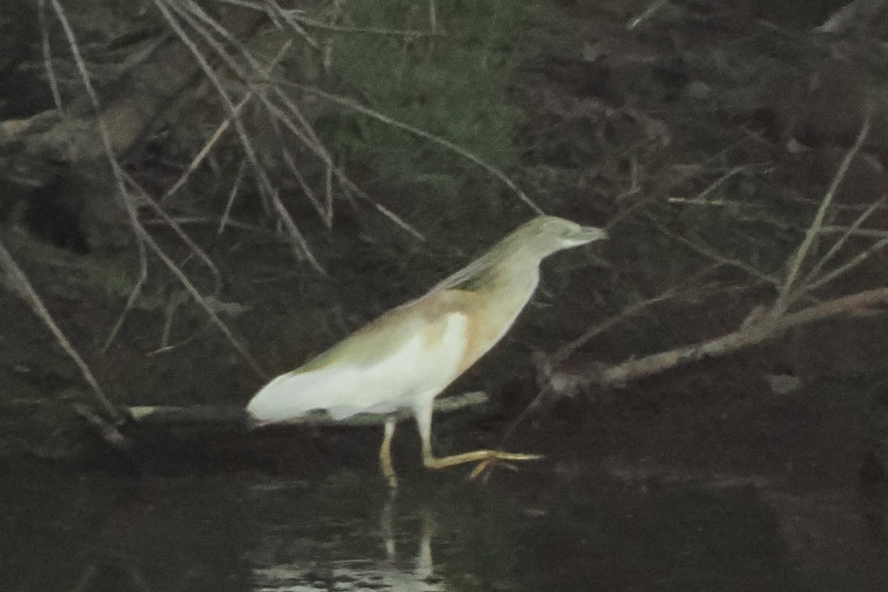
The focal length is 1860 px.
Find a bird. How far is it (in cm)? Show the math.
Location: (425, 346)
Opposite edges: (254, 423), (593, 226)
Span in pixels = √((593 − 254)² + (423 − 226)²) = 392 px
True span ≈ 37.5 cm
Distance from the camera = focal length × true span ÷ span in pixels = 1860 × 37.5 ÷ 392 = 177.9 cm
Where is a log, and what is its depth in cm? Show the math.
Location: (243, 418)
Opposite edges: (133, 418), (485, 402)
Span in pixels = √((485 − 133)² + (418 − 402)²) = 352 px
True span ≈ 34.9 cm
Distance from the camera = focal length × true span ÷ span in pixels = 1860 × 34.9 ÷ 352 = 184.4 cm
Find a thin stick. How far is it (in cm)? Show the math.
Location: (817, 223)
Opposite edges: (774, 316), (870, 108)
Span in pixels = √((870 − 774)² + (316 − 108)²) = 229 px
True span ≈ 23.7 cm
Distance from the camera = focal length × true span ÷ span in pixels = 1860 × 23.7 ÷ 229 = 192.5 cm
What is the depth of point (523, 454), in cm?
180.4
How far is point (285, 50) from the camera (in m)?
1.95
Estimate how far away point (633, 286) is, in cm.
193.7
